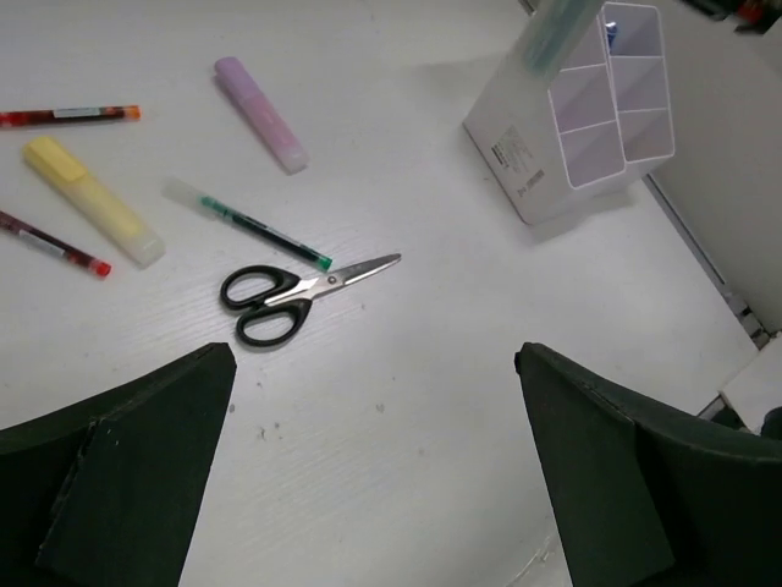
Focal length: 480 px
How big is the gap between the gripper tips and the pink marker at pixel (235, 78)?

about 14.4in

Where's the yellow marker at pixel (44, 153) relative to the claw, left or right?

left

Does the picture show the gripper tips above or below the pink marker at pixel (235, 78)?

below

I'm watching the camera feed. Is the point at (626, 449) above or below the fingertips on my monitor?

below

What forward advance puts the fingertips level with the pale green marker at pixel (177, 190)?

about 8.7in

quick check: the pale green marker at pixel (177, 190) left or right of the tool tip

left

